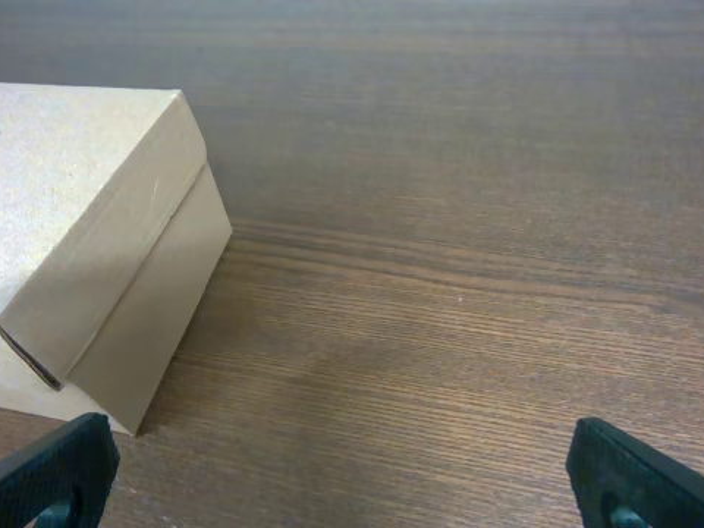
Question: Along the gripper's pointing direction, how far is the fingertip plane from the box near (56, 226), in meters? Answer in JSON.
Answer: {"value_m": 0.085}

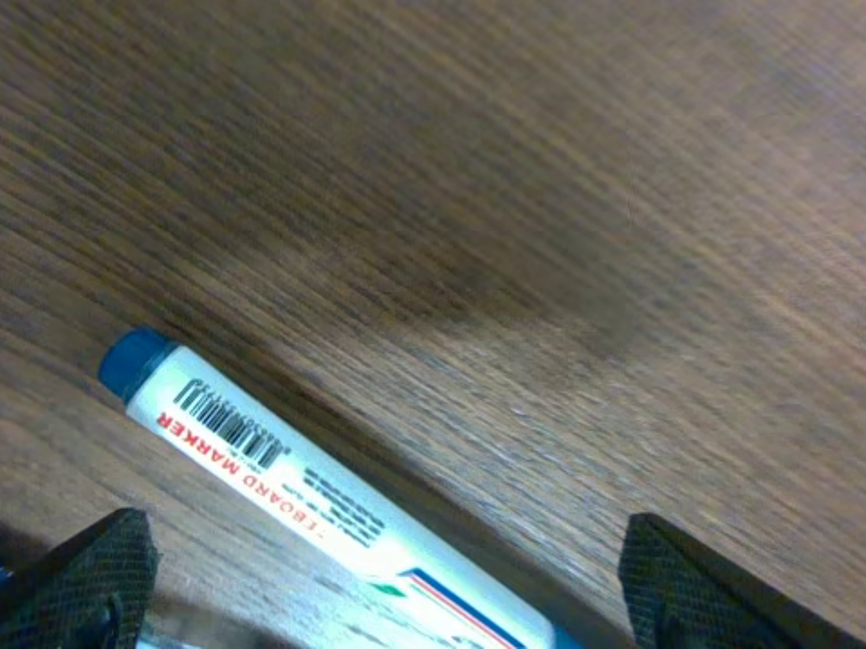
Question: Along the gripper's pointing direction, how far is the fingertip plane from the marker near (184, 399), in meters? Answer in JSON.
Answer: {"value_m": 0.016}

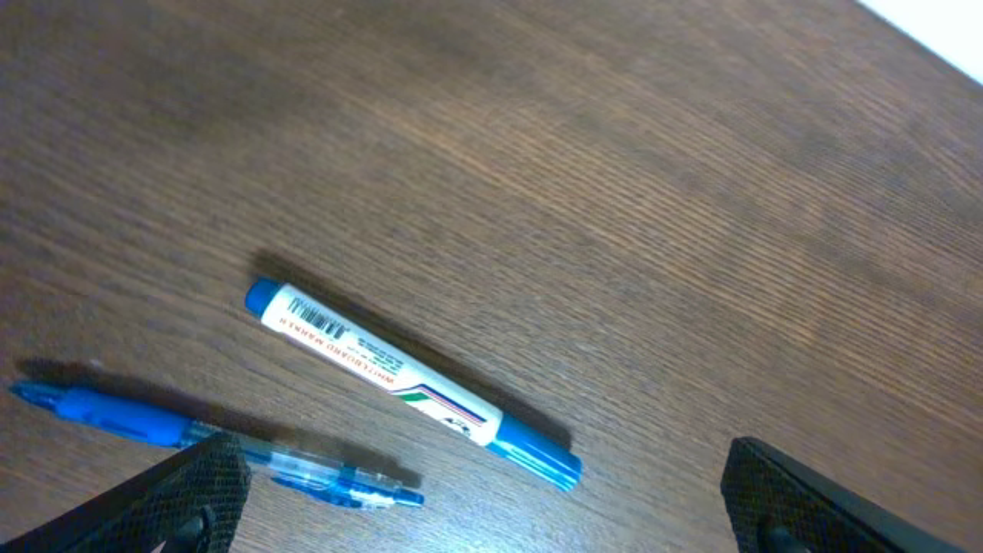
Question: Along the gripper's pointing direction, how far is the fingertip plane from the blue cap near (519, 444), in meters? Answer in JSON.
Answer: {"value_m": 0.073}

